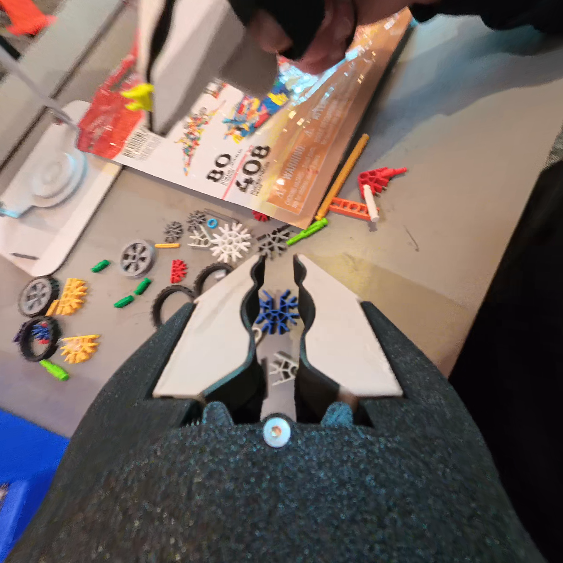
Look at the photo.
Can you measure the spot at pixel (224, 349) to the spot at pixel (424, 148), in cm? No need to be exact. Say it as you would aloud. Answer: Twenty-two centimetres
Which is nearest the camera out of the spot at pixel (487, 556) and the spot at pixel (345, 255)? Answer: The spot at pixel (487, 556)
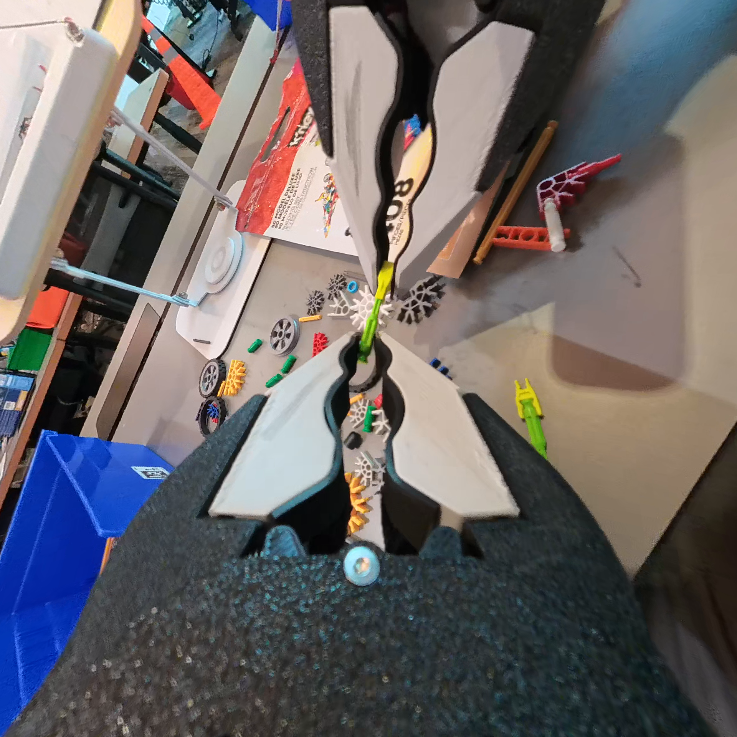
Can you measure the spot at pixel (188, 296) to the spot at pixel (6, 463), in cm? No need to be exact. Say it as you would aloud. Answer: One hundred eighty-four centimetres
Which is nearest the camera out of the spot at pixel (411, 280) and the spot at pixel (6, 463)? Answer: The spot at pixel (411, 280)
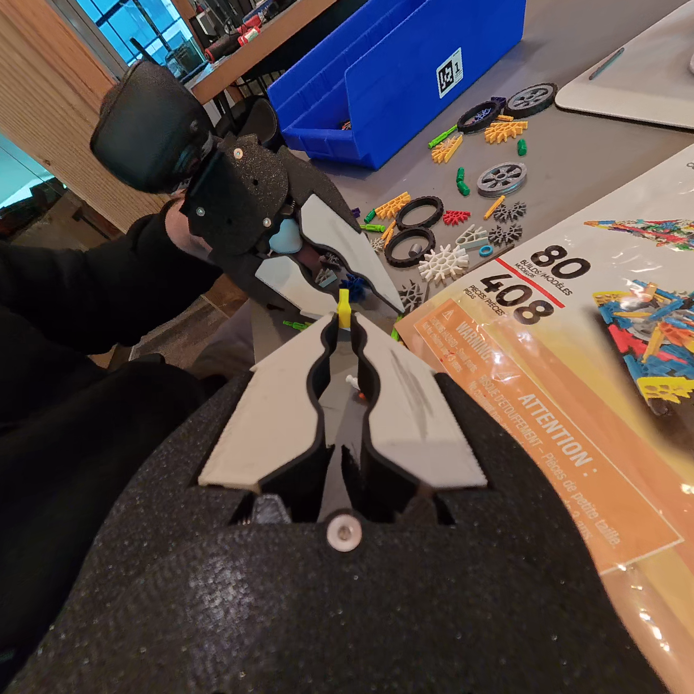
Can you measure the spot at pixel (67, 476) to the spot at pixel (641, 226), in cm? No need to be exact. Say it as you would aloud. Answer: Thirty-eight centimetres
Which is nearest the camera out of the spot at pixel (384, 66) and the spot at pixel (42, 405)? Answer: The spot at pixel (42, 405)
